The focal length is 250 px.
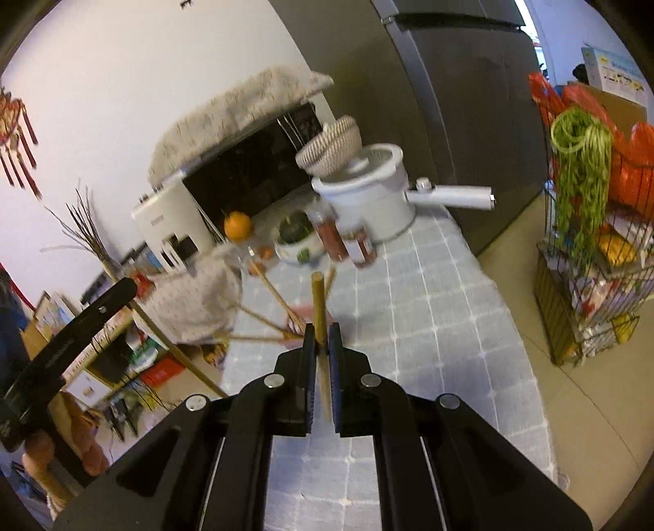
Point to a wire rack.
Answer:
(592, 253)

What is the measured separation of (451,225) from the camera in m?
0.54

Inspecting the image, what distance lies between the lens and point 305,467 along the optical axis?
0.996 ft

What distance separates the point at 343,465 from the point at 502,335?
315 mm

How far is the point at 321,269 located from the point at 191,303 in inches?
19.78

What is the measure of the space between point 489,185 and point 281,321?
0.74 m

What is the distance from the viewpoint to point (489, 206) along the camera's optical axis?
1.345ft

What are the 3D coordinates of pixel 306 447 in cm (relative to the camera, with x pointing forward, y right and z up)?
(33.2, -2.5, -28.4)

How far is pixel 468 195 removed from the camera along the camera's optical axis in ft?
1.43

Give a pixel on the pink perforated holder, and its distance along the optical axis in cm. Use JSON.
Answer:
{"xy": [302, 314], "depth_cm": 43.9}

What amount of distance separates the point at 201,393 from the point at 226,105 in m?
1.08

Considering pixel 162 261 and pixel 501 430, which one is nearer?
pixel 501 430

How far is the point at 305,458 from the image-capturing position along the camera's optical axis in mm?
316

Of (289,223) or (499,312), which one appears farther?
(289,223)

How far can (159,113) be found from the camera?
27.72 inches

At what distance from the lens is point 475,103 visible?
18.76 inches

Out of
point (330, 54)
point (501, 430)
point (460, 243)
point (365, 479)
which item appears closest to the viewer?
point (501, 430)

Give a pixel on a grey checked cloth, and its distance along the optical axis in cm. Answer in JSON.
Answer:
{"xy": [429, 310], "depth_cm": 42.3}

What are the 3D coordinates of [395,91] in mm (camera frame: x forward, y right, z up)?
(542, 200, 491)

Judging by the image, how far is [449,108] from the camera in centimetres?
46.3
